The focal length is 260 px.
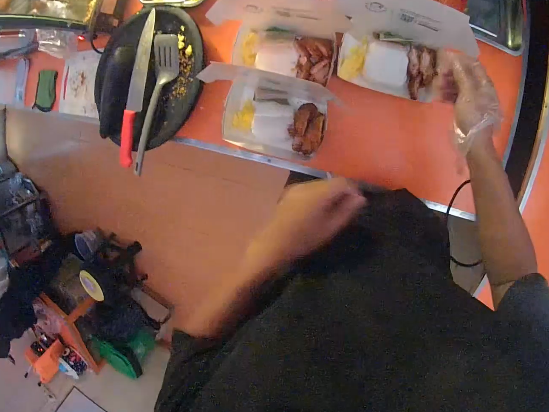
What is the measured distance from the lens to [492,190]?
0.252 metres

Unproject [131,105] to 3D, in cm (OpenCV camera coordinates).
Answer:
(-32.9, -22.0, 49.2)

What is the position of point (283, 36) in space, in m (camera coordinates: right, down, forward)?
(0.010, -0.317, 0.414)

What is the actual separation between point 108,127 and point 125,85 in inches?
4.18

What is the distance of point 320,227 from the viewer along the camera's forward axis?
0.973ft

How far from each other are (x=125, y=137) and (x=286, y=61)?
1.285ft

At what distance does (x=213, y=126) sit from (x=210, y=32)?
8.43 inches

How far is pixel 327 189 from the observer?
29.8cm

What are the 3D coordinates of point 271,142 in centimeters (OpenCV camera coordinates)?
(-0.6, -12.2, 49.1)

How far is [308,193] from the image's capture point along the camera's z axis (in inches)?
11.83

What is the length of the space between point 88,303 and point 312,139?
229.2 centimetres

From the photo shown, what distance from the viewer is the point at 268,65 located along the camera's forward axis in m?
0.440

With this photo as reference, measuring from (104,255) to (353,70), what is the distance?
228.2cm

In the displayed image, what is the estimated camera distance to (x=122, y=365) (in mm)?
1885

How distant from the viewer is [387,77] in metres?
0.409

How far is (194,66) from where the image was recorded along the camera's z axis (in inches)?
18.19

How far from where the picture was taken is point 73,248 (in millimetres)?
2037
